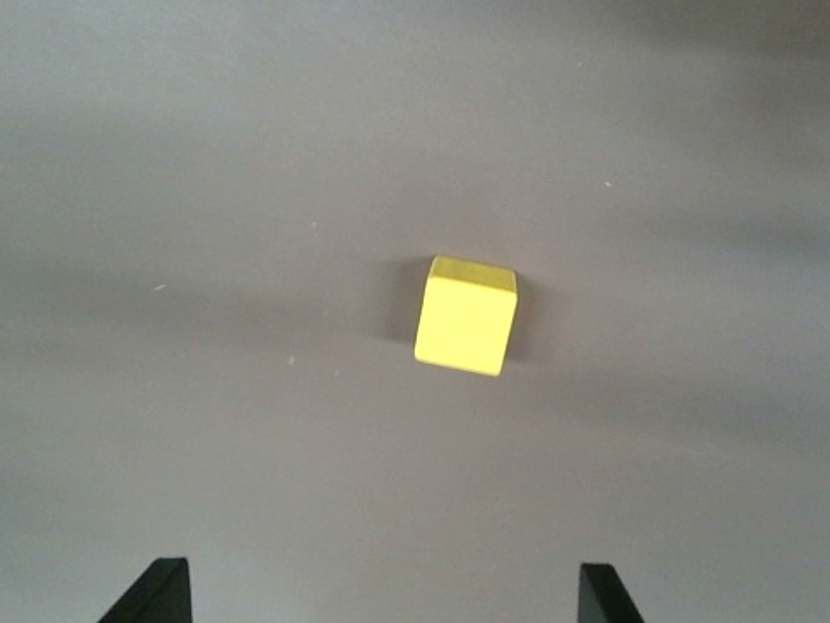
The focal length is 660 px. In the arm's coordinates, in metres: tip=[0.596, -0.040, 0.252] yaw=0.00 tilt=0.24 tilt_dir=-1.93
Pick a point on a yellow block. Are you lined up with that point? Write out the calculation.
Yellow block: at (468, 316)
Spot straight below the gripper: (444, 317)
Error right in the image ≈ 0.013 m
Error up in the image ≈ 0.000 m
Image right, in the arm's axes = (cos(yaw), sin(yaw)) = (cos(0.00), sin(0.00)) = (1.000, 0.000)
Image up, in the arm's axes = (-sin(yaw), cos(yaw)) = (0.000, 1.000)
Move = error right * image right + error up * image up = 0.013 * (1.000, 0.000) + 0.000 * (0.000, 1.000) = (0.013, 0.000) m
New position = tip + move = (0.596, -0.040) + (0.013, 0.000) = (0.609, -0.040) m
Length of the move = sqrt(0.013^2 + 0.000^2) = 0.013 m
Lined up (within 0.02 m)? 0.013 < 0.02, so yes
